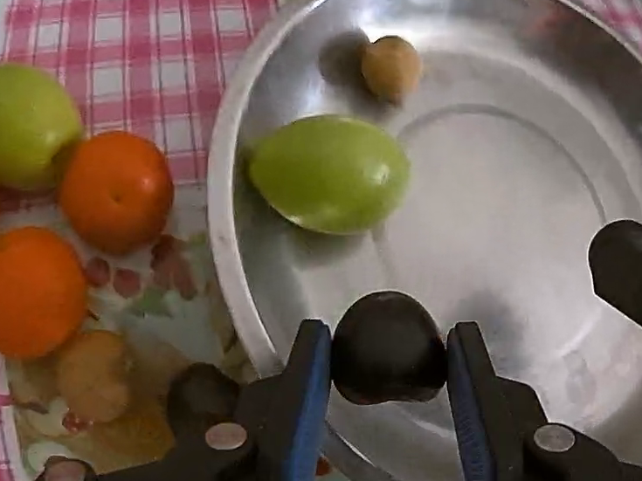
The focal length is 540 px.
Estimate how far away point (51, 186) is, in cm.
14.7
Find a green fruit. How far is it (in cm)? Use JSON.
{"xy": [331, 173], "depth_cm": 16.1}
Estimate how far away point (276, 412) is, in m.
0.081
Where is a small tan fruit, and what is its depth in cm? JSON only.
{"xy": [390, 66], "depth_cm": 20.7}
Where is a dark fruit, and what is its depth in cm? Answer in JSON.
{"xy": [384, 353], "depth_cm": 11.4}
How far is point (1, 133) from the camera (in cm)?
13.3
